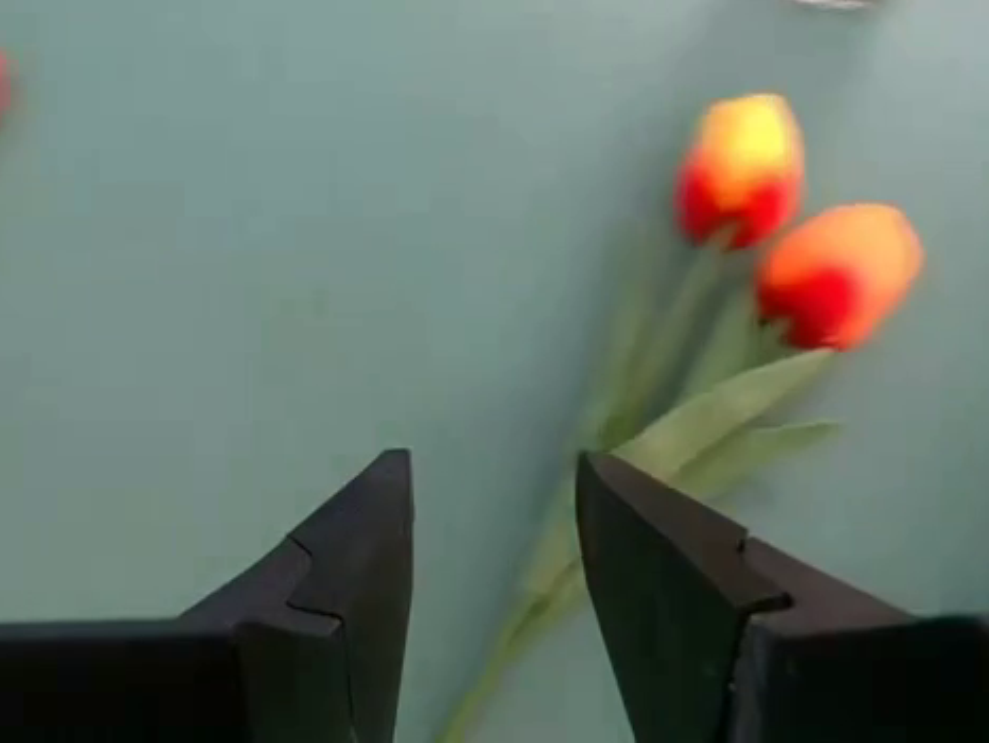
The orange tulip @ (739, 183) — how far ahead of the fingertips along the approach axis (cm)? -> 10.4 centimetres
How far is the orange tulip @ (739, 183) laterally from where the fingertips are (cm)? -> 7.3 centimetres to the right
